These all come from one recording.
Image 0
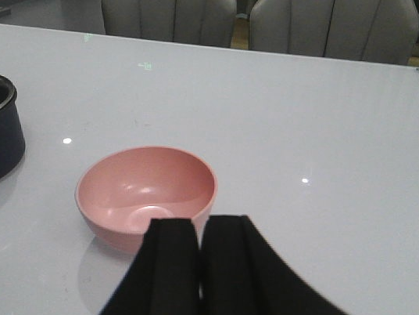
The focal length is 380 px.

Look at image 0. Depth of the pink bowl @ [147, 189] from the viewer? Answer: 0.424 metres
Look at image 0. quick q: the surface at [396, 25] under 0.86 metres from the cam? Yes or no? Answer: no
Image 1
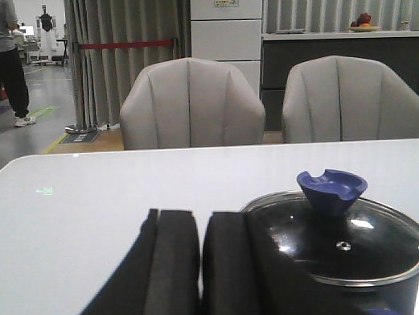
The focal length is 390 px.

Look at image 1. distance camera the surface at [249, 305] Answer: 0.080 metres
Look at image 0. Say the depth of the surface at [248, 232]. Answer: 0.102 metres
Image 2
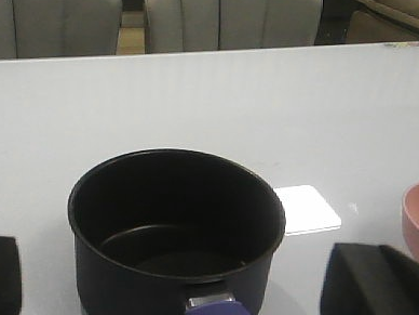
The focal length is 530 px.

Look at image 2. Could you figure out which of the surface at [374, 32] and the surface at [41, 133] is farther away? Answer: the surface at [374, 32]
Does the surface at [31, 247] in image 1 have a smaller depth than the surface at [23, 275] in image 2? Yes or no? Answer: no
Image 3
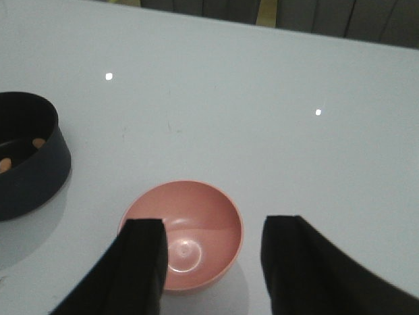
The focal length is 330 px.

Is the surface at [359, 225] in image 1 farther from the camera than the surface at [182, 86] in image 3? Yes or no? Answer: no
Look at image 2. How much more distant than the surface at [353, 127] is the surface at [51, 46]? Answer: 0.536 metres
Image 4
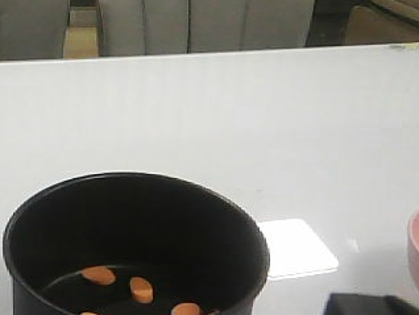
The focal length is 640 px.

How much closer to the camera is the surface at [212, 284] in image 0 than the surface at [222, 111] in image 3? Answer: 0.511 metres
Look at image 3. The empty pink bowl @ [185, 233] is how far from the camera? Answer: 0.408 metres
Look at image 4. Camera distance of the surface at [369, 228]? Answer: 0.622 metres
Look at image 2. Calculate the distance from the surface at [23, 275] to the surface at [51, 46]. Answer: 0.962 metres
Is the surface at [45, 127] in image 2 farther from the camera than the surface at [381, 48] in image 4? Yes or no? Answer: no
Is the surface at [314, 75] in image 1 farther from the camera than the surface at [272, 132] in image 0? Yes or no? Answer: yes
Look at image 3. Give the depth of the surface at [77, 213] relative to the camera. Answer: 0.441 metres
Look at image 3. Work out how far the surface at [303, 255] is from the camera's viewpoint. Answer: 0.094 metres
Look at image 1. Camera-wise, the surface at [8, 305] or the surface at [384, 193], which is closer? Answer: the surface at [8, 305]
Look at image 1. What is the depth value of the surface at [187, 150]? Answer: 0.909 metres
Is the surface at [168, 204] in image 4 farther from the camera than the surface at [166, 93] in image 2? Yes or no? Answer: no
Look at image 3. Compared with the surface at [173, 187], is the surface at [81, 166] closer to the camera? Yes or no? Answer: no
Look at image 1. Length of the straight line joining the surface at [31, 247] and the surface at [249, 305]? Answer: 0.513 metres
